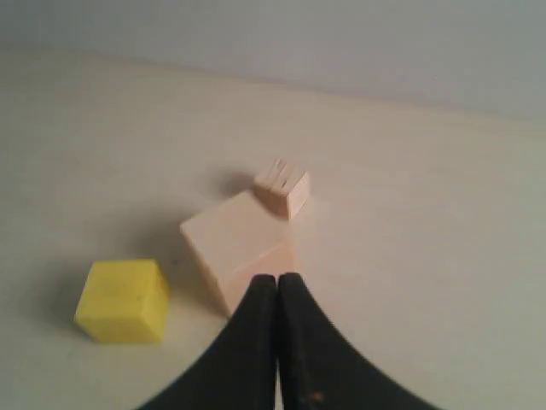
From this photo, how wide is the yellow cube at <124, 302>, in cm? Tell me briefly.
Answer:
Measured across, the yellow cube at <124, 302> comes to 8 cm.
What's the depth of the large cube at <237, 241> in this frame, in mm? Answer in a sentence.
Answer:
The distance between the lens and the large cube at <237, 241> is 384 mm.
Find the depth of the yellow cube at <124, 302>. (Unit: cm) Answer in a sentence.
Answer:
The yellow cube at <124, 302> is at a depth of 37 cm.
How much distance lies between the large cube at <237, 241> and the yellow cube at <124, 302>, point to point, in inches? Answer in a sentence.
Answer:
In the real scene, the large cube at <237, 241> and the yellow cube at <124, 302> are separated by 4 in, point to point.
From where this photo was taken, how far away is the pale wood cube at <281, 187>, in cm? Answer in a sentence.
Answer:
From where the picture was taken, the pale wood cube at <281, 187> is about 47 cm away.
